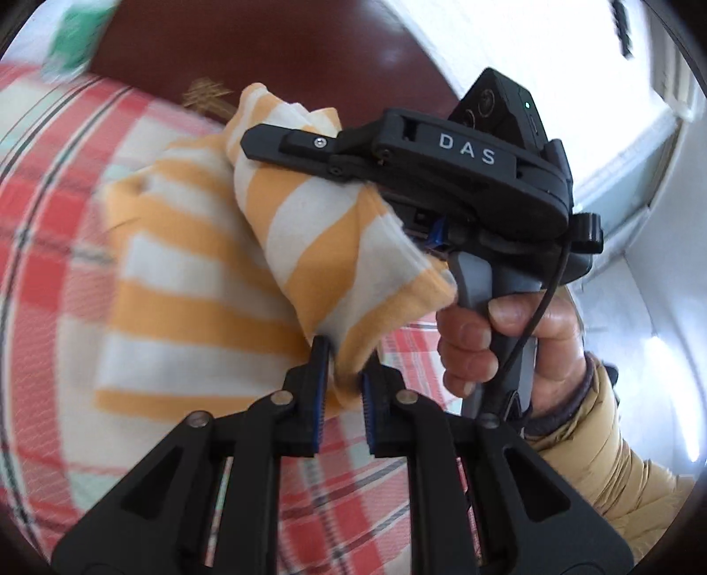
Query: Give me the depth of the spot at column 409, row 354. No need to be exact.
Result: 34 centimetres
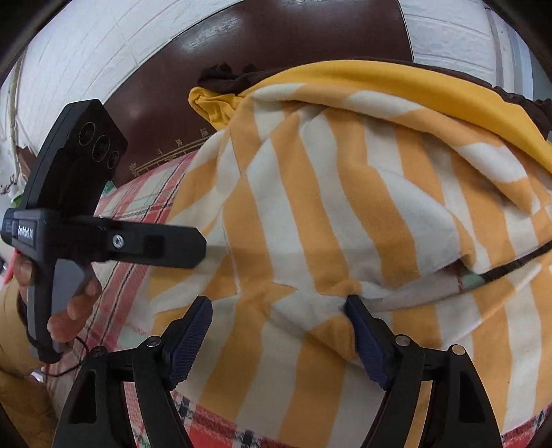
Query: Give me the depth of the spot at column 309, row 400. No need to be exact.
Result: 9 centimetres
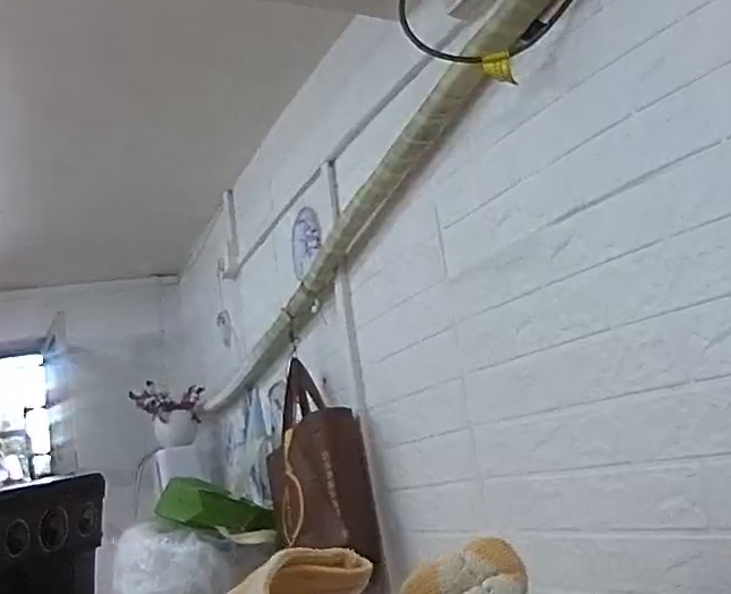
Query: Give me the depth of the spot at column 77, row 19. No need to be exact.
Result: 119 centimetres
